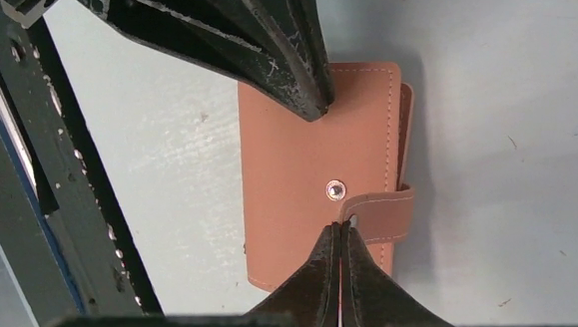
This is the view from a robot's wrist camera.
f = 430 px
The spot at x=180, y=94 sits 23.4 cm from the camera.
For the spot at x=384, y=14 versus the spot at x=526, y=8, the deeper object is the spot at x=384, y=14.
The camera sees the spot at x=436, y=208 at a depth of 17.8 cm.
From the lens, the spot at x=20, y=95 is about 29.5 cm away.
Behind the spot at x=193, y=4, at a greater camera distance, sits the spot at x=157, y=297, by 14.6 cm.
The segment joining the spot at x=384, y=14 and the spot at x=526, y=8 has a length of 5.3 cm.
